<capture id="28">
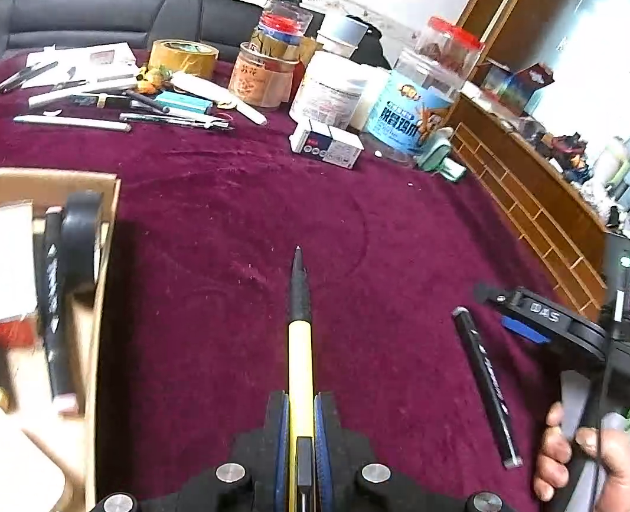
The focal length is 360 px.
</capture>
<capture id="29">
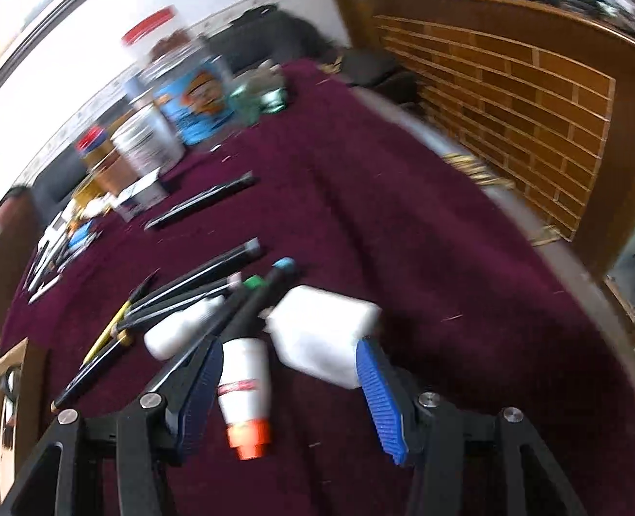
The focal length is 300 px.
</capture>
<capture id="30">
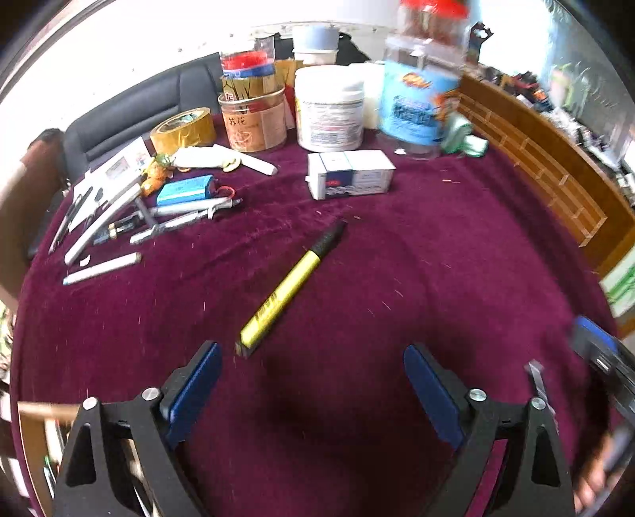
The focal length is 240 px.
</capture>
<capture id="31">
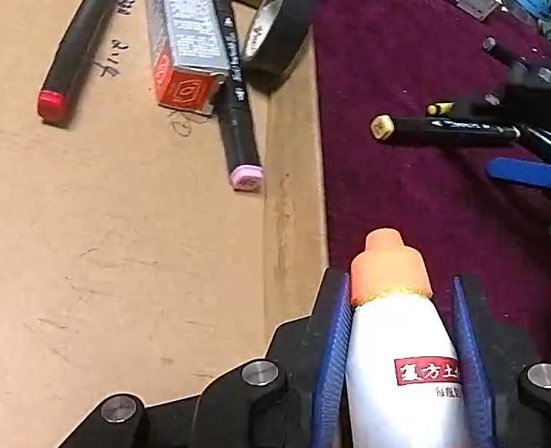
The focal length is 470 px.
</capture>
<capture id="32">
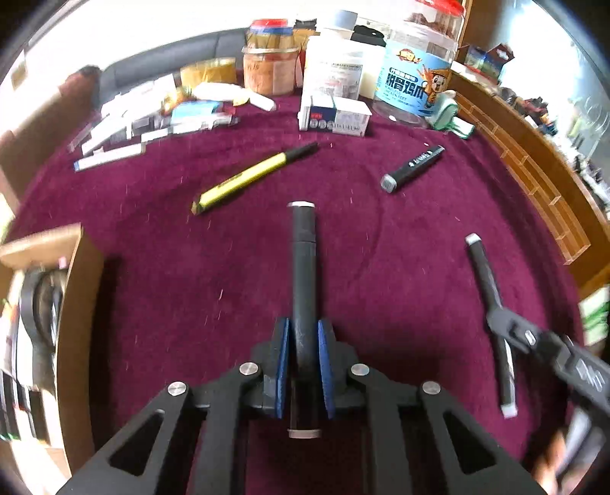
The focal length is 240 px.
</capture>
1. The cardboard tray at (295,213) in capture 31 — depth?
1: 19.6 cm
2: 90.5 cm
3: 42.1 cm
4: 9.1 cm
1
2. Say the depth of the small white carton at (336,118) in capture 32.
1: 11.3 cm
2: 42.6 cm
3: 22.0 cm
3
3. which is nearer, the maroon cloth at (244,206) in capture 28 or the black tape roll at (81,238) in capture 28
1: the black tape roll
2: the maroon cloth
1
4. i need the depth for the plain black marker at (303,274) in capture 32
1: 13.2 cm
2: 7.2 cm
1
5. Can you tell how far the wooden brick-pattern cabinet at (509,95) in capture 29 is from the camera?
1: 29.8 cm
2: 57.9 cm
2
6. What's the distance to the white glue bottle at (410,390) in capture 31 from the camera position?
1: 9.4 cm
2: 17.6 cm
1
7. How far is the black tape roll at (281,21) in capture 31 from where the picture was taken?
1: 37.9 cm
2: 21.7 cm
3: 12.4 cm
2
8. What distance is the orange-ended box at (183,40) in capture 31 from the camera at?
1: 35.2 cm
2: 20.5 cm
2
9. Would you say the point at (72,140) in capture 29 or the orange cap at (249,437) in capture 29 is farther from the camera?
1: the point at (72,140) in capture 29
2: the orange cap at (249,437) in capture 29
1
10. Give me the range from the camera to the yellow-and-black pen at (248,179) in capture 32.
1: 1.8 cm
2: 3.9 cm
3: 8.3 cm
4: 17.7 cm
4
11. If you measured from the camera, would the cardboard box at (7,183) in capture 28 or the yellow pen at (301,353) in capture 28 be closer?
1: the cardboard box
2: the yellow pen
2
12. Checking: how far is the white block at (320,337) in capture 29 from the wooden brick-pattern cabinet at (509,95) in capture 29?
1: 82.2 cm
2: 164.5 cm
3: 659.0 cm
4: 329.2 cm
1
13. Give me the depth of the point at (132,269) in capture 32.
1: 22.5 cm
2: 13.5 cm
2
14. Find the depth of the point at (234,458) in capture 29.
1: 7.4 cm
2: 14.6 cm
2
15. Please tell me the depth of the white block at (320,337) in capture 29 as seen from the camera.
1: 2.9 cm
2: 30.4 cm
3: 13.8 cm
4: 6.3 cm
3
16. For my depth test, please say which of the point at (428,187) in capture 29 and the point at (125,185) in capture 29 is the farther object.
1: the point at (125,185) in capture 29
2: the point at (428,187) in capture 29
1
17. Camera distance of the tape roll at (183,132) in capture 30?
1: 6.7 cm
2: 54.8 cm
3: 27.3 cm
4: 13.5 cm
3
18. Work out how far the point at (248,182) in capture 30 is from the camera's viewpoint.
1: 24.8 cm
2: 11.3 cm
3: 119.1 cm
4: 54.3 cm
1
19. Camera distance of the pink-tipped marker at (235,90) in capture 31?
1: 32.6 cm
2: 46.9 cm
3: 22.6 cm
3
